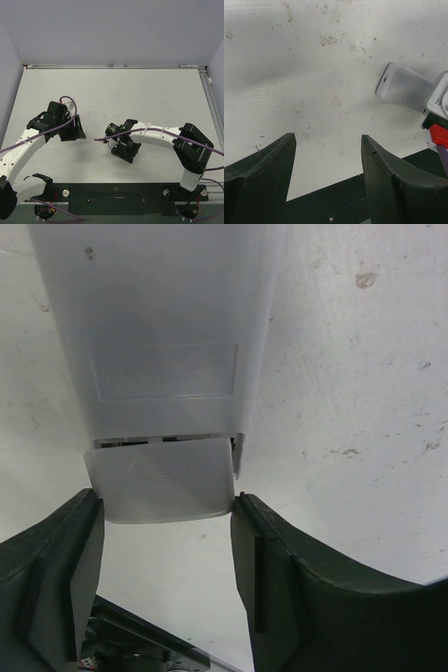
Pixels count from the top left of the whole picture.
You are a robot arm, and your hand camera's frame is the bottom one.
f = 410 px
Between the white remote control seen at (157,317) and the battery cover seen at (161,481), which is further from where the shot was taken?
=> The battery cover, I'd say.
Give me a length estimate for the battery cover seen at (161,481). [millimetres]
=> 48 mm.
